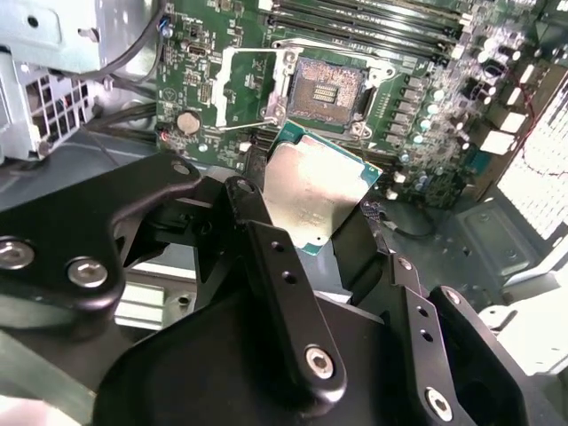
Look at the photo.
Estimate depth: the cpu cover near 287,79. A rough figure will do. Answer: The cpu cover near 287,79 sits about 29 centimetres away.
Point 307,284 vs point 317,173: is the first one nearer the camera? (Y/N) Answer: Y
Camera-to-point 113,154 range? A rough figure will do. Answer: Maybe 32 centimetres.
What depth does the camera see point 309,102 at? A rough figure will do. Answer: Around 30 centimetres.
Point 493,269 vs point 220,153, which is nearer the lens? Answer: I'd say point 493,269.
